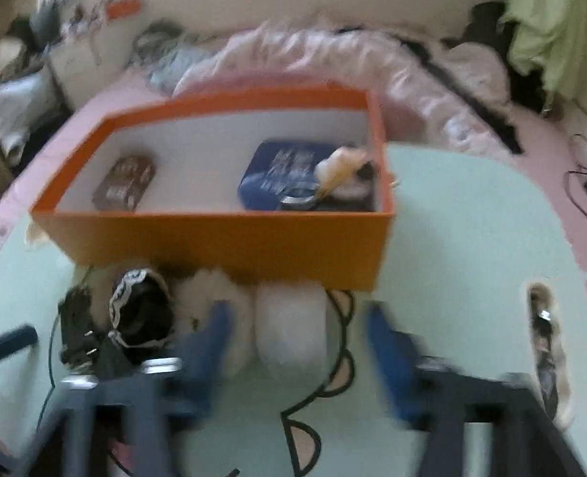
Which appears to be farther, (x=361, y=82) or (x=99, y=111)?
(x=99, y=111)

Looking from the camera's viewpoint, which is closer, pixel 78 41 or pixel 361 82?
pixel 361 82

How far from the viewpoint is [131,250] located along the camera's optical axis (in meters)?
0.158

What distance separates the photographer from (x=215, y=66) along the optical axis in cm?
54.2

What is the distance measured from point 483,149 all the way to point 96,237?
0.469 meters

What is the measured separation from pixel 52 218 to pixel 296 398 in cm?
18.3

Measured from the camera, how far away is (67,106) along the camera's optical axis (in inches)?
44.59

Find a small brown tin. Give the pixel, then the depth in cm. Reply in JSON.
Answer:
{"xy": [125, 182], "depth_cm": 20.8}

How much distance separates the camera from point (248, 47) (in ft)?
1.696

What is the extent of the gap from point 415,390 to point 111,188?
241 millimetres

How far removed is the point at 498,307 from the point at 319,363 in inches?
4.40

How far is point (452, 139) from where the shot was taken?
370 mm

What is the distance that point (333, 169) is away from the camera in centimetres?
14.6

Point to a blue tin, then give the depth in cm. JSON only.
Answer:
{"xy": [284, 174], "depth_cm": 16.9}

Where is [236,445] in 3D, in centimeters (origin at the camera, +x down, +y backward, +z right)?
(9.8, -11.4, -2.7)

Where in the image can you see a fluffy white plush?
(240, 328)

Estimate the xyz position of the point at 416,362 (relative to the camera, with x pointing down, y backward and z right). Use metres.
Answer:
(0.034, -0.072, 0.034)

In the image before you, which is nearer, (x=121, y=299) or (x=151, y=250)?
(x=121, y=299)

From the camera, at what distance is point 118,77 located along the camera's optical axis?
109.3 centimetres

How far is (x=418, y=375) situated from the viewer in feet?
0.223
